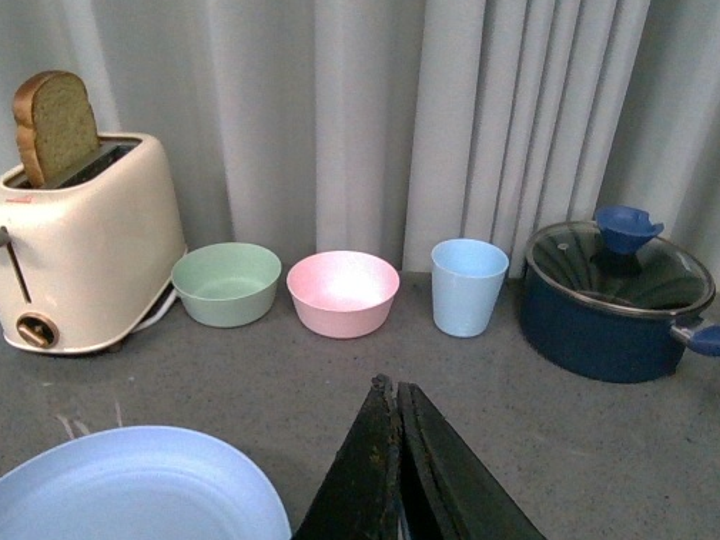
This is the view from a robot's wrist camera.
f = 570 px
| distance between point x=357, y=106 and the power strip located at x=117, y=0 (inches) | Power strip not visible. |
| viewer distance to the dark blue lidded pot located at x=619, y=295 (inches) | 20 |
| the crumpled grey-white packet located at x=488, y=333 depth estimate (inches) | Not visible. |
| camera range to point x=127, y=287 (inches) | 21 |
| range to point x=147, y=143 (inches) | 23 |
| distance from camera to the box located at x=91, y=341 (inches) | Not in this picture. |
